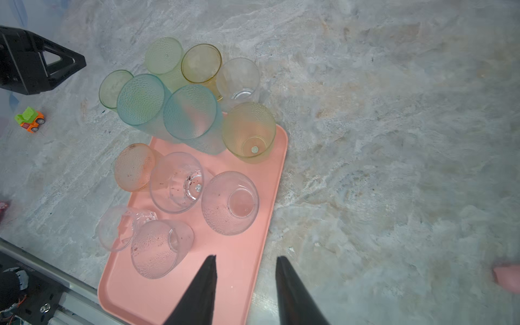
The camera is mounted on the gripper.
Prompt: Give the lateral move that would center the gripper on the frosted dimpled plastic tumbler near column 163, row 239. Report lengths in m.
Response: 0.116 metres left

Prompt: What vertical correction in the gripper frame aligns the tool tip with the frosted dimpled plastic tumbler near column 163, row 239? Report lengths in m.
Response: 0.122 metres down

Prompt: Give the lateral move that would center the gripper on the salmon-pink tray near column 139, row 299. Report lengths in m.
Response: 0.186 metres left

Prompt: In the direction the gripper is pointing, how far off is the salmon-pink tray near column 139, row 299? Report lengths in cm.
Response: Around 12.7 centimetres

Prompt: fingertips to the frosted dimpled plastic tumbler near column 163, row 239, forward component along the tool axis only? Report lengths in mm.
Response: Around 126 millimetres

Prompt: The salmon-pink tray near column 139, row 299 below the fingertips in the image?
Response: Yes

